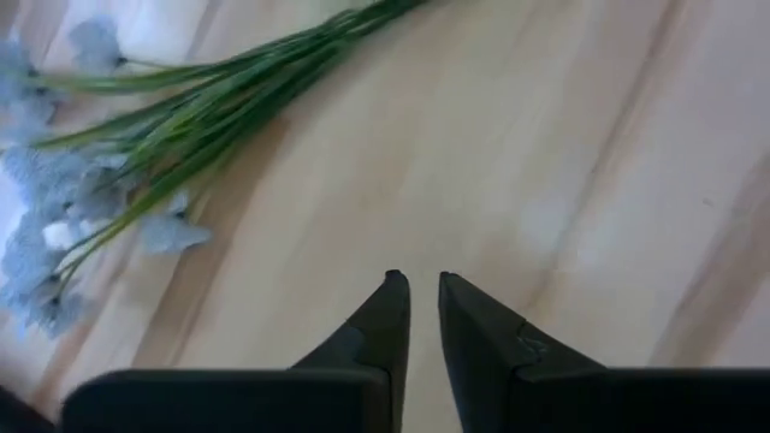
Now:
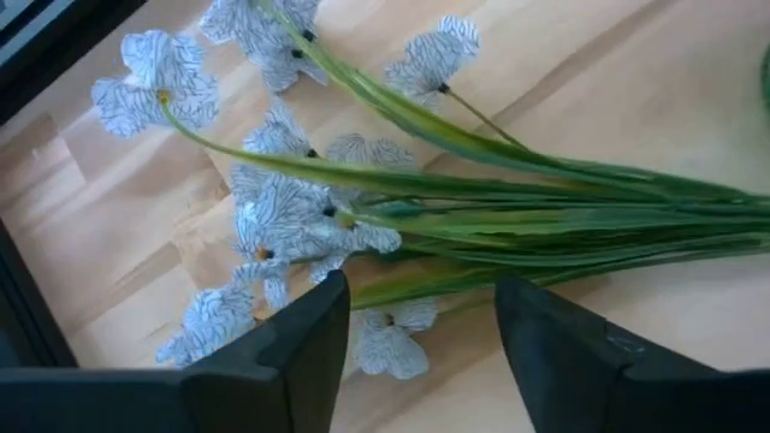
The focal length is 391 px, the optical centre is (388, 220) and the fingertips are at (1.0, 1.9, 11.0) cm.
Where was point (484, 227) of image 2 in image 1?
[176, 124]
